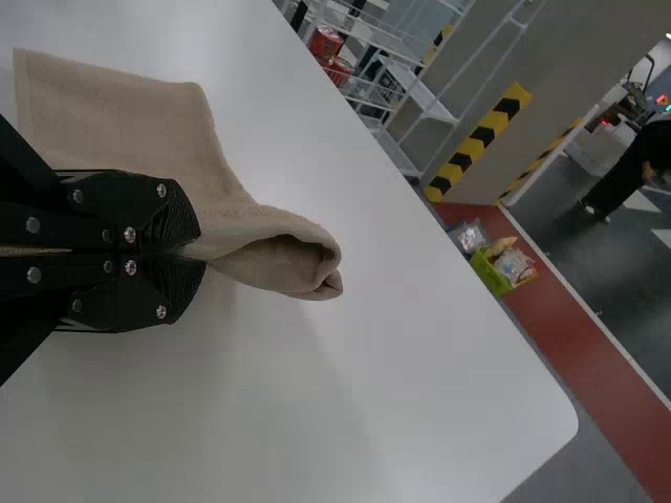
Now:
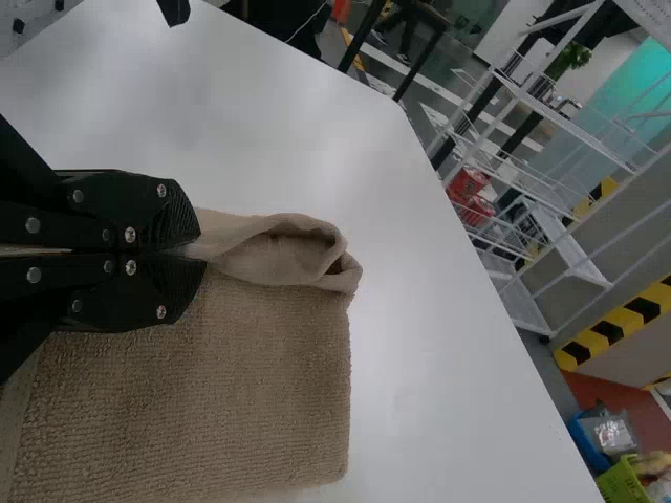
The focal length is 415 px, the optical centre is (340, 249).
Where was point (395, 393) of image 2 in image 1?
[285, 156]
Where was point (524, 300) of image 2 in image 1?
[393, 149]
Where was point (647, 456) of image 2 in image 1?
[492, 243]
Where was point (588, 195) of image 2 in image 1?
[431, 42]
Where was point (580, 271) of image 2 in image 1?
[432, 113]
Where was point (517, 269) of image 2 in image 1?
[383, 123]
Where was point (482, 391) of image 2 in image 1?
[344, 156]
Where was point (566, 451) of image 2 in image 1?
[402, 183]
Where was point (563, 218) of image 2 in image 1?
[416, 68]
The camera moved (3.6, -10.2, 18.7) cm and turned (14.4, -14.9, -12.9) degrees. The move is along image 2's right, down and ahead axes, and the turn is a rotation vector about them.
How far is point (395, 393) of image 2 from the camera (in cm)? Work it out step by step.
Same point in image 1: (285, 156)
Lens distortion: small
With the camera's turn undone = (285, 156) rotated by (-14.4, 14.9, 12.9) degrees = (403, 264)
Parallax in y = 264 - 393 = -129 px
Pixels from centre = 264 - 249 = 15 px
Depth = (focal length · move down - pixels from centre · move ahead) / parallax = (415 · (-10.2) - 15 · 18.7) / (-129) = (-4233 - 280.5) / (-129) = -4513.5 / (-129) = 35.0 cm
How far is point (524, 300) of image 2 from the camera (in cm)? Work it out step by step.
Same point in image 1: (393, 149)
Lens distortion: small
With the camera's turn undone = (393, 149) rotated by (-14.4, 14.9, 12.9) degrees = (517, 279)
Parallax in y = 279 - 300 = -21 px
Pixels from centre = 279 - 249 = 30 px
Depth = (focal length · move down - pixels from centre · move ahead) / parallax = (415 · (-10.2) - 30 · 18.7) / (-21) = (-4233 - 561) / (-21) = -4794 / (-21) = 228.3 cm
